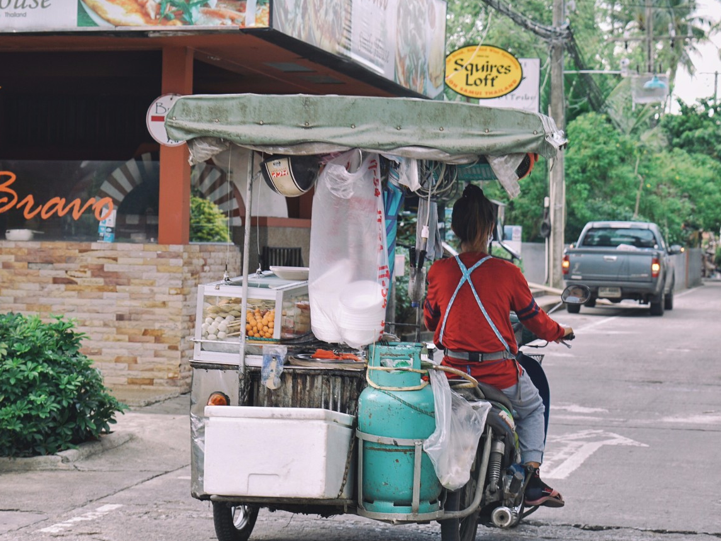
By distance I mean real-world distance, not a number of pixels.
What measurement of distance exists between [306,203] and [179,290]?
16.5 ft

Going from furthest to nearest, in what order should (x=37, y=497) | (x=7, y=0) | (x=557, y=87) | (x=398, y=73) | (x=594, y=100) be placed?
(x=594, y=100)
(x=557, y=87)
(x=398, y=73)
(x=7, y=0)
(x=37, y=497)

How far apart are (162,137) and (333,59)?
9.52 feet

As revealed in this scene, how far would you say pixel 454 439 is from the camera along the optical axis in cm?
616

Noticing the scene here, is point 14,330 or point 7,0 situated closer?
point 14,330

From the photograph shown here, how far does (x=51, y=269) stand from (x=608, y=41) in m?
37.0

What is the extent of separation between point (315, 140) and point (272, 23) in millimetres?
6381

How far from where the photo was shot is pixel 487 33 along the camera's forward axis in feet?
128

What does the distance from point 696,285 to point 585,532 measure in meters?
39.3

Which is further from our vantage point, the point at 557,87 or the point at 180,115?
the point at 557,87

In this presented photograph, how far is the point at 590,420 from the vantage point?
12449 millimetres

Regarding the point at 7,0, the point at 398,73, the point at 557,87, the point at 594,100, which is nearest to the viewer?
the point at 7,0

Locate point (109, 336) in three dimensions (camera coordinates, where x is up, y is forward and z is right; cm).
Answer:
(-68, 1310, -259)

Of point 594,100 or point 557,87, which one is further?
point 594,100

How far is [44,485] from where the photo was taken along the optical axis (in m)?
8.28

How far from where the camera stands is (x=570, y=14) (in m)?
42.5

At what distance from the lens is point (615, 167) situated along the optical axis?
1509 inches

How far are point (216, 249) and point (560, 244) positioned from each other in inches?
724

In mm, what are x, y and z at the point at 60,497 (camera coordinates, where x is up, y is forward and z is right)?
(-1421, 7959, -1878)

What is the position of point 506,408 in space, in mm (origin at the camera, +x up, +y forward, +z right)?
(-716, 6708, 758)

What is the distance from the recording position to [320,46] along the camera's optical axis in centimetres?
1385

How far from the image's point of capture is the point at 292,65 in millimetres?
15368

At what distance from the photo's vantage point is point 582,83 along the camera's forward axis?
4489 cm
